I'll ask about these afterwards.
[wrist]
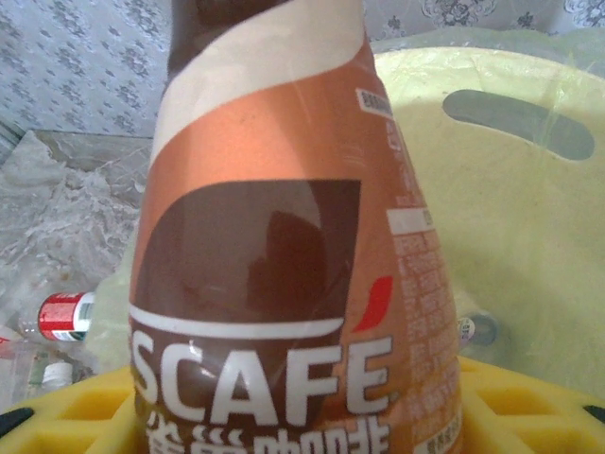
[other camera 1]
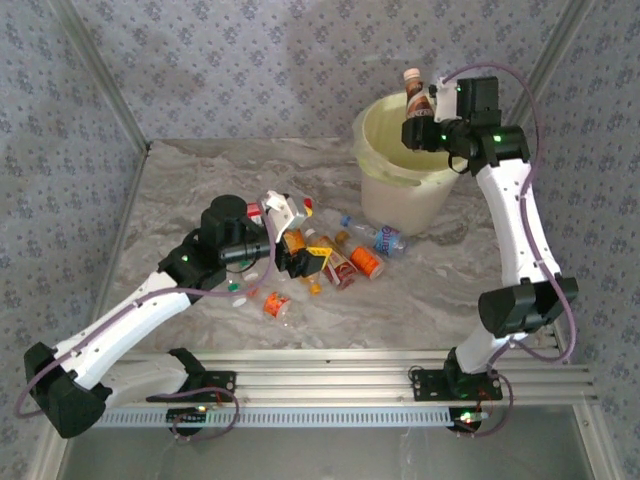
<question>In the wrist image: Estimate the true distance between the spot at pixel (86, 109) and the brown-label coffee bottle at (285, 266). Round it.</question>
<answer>About 73cm.</answer>
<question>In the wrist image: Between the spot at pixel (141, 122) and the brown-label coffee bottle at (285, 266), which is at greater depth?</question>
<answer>The spot at pixel (141, 122).</answer>
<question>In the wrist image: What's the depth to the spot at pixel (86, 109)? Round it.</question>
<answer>About 64cm.</answer>
